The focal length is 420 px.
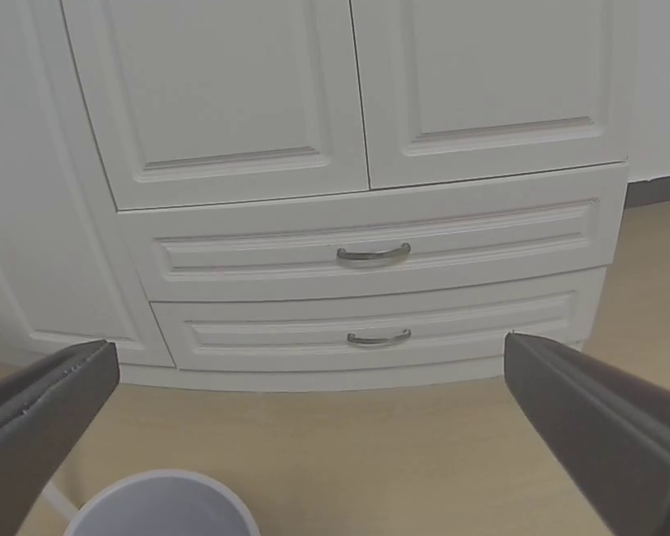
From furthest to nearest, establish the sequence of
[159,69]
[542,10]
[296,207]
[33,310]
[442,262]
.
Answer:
1. [33,310]
2. [442,262]
3. [296,207]
4. [159,69]
5. [542,10]

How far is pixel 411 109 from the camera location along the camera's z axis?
0.517 meters

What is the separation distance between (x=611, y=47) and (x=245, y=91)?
1.648 ft

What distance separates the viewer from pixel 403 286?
683 millimetres

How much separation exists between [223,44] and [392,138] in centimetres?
25.7

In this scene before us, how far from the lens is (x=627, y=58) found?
1.522 feet

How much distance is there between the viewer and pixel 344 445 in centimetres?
77.2

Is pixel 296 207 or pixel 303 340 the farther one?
pixel 303 340

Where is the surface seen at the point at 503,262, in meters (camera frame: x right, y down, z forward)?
(0.264, 0.000, 0.653)

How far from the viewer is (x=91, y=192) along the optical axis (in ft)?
1.977

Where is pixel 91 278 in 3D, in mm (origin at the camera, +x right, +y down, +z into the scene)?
(-439, 39, 710)

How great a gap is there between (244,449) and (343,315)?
31.8cm

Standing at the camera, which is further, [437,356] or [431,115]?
[437,356]

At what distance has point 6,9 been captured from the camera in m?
0.422

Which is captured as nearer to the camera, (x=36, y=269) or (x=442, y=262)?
(x=442, y=262)

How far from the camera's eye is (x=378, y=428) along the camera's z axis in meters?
0.794

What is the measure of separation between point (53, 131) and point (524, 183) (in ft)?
2.337

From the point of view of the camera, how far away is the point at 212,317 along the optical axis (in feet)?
2.450

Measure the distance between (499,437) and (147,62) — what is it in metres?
0.830

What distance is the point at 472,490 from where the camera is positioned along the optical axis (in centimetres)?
67.0

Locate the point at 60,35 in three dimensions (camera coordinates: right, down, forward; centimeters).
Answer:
(-38.9, -30.2, 45.1)

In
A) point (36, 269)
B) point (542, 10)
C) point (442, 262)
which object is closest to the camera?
point (542, 10)

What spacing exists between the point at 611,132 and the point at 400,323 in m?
0.447
